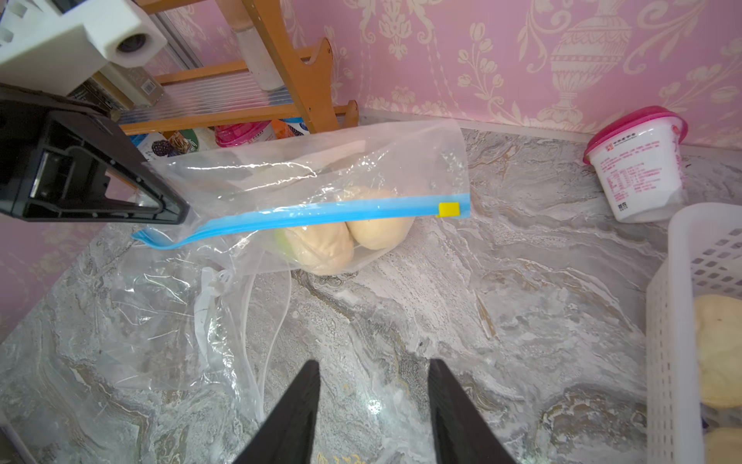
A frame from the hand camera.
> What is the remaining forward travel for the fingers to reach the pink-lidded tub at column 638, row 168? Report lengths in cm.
~24.7 centimeters
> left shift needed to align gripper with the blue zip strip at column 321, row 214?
Yes
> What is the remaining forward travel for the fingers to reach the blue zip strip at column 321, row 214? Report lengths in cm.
~9.8 centimeters
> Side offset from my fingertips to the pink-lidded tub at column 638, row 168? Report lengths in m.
Right: 0.317 meters
